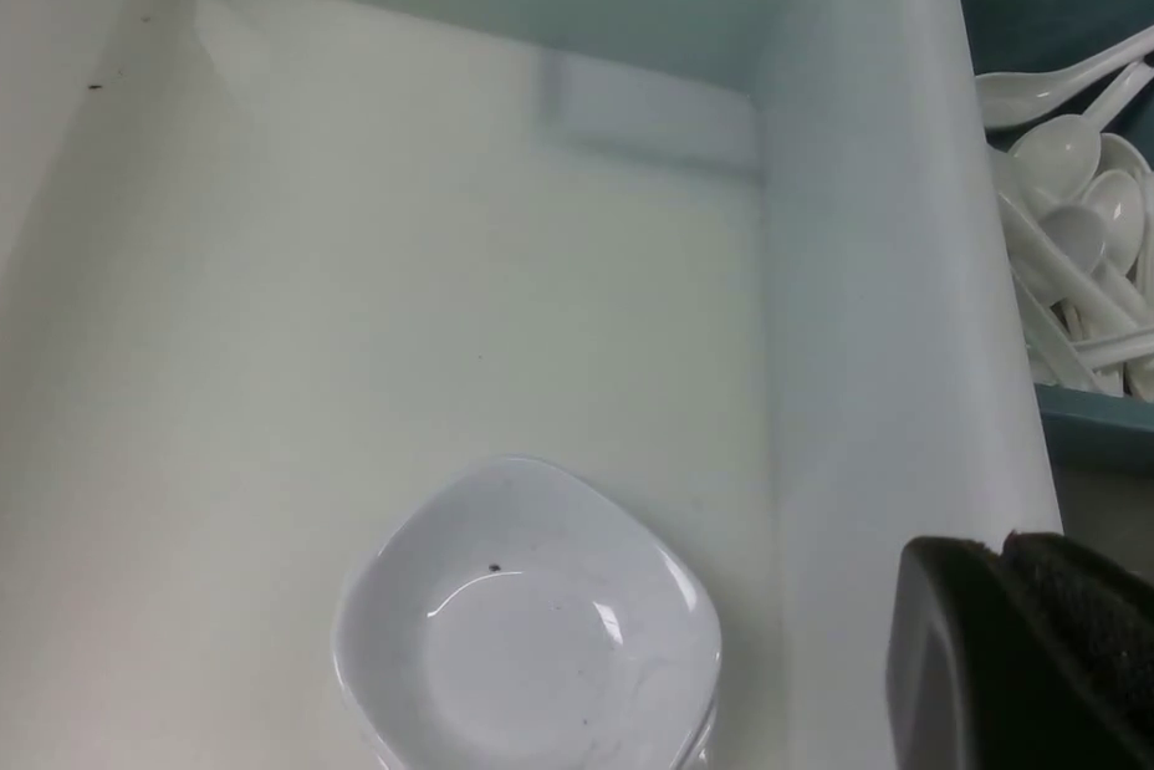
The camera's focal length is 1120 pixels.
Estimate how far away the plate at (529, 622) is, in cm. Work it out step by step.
Actual size ~ 14.0 cm
Edges: (338, 613), (715, 613)
Size in the image = 715 - 338 = 377 px
Depth = focal length * actual size / size in the image = 1120 * 14.0 / 377 = 41.6 cm
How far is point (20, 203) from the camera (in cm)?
46.8
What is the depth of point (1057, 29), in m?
0.64
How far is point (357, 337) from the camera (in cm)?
48.2
